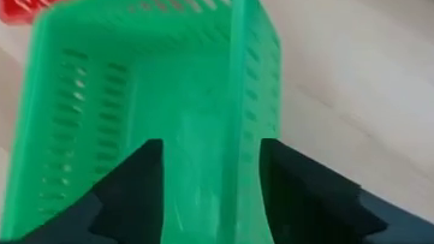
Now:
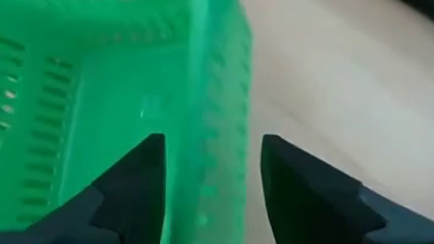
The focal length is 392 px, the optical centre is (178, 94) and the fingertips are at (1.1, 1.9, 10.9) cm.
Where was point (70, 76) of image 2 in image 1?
[125, 78]
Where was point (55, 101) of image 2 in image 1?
[115, 100]
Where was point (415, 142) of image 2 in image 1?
[433, 117]
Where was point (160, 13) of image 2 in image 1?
[201, 27]
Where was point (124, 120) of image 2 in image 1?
[172, 115]
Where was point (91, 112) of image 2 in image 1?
[141, 108]
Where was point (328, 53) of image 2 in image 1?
[349, 37]
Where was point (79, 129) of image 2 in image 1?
[136, 123]
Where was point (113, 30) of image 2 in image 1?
[161, 39]
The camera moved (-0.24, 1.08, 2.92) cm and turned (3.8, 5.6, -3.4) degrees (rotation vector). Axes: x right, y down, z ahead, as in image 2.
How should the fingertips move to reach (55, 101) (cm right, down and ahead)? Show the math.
Same point in image 1: (115, 100)
Lens distortion: small
Corrected for the turn = (115, 100) rotated by (-3.8, -5.6, 3.4) degrees = (74, 121)
Shift in y = 121 − 101 = 20 px
Pixels from centre = 121 − 94 = 27 px
Depth = (focal length × move down − pixels from centre × move ahead) / shift = (392 × 1.08 − 27 × 2.92) / 20 = (423.36 − 78.84) / 20 = 344.52 / 20 = 17.2 cm
Right of the camera = (x − centre x) × depth / focal length = (55 − 178) × 17.2 / 392 = -5.4 cm
Down from the camera = (y − centre y) × depth / focal length = (101 − 94) × 17.2 / 392 = 0.3 cm
Offset = (right, down, depth) − fingertips = (-5.4, 0.3, 17.2) − (1.1, 1.9, 10.9) = (-6.5, -1.6, 6.3) cm
Would the fingertips close on that exact spot? no
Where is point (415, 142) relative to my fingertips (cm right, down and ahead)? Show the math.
Same point in image 1: (433, 117)
Lens distortion: small
Corrected for the turn = (433, 117) rotated by (-3.8, -5.6, 3.4) degrees = (381, 155)
Shift in x = 381 − 415 = -34 px
Pixels from centre = 381 − 178 = 203 px
Depth = (focal length × move right − pixels from centre × move ahead) / shift = (392 × (-0.24) − 203 × 2.92) / (-34) = (-94.08 − 592.76) / (-34) = -686.84 / (-34) = 20.2 cm
Right of the camera = (x − centre x) × depth / focal length = (415 − 178) × 20.2 / 392 = 12.2 cm
Down from the camera = (y − centre y) × depth / focal length = (142 − 94) × 20.2 / 392 = 2.5 cm
Offset = (right, down, depth) − fingertips = (12.2, 2.5, 20.2) − (1.1, 1.9, 10.9) = (11.1, 0.6, 9.3) cm
Would the fingertips close on that exact spot? no
